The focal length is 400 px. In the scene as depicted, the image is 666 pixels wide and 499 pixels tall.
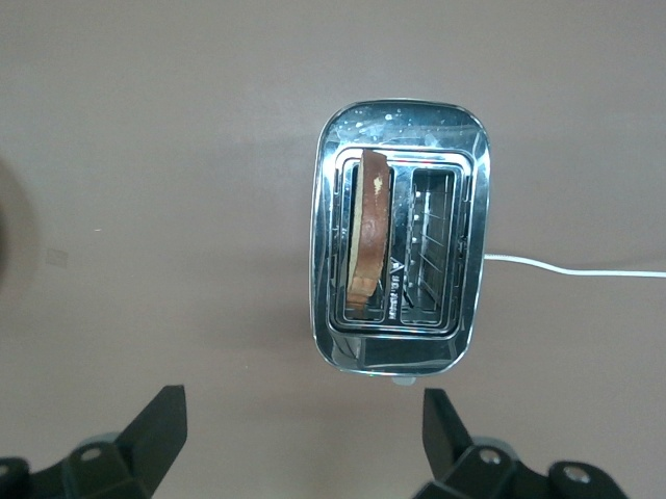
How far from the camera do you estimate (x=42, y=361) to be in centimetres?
58.2

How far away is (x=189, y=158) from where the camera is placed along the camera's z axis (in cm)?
53.3

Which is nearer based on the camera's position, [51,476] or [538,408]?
[51,476]

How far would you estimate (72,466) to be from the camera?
0.330 feet

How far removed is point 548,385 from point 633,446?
0.158m

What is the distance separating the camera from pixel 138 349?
1.890 ft

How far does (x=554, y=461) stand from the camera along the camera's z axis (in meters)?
0.585

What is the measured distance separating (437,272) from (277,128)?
0.937 feet

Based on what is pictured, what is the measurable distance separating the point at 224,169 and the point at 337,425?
0.397 meters

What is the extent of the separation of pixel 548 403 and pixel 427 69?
1.614 feet

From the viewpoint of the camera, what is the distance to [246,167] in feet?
1.750

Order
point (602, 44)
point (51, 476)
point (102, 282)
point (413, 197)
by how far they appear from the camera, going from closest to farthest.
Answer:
1. point (51, 476)
2. point (413, 197)
3. point (602, 44)
4. point (102, 282)

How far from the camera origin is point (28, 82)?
0.523m

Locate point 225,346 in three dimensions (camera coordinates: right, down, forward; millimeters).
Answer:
(-157, 136, 572)

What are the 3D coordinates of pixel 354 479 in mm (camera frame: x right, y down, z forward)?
(28, 343, 599)

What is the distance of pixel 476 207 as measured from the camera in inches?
13.83

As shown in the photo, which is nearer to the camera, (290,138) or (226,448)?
(290,138)

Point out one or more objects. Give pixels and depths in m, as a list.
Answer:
- toaster [328, 260]: 0.359 m
- bread [365, 229]: 0.283 m
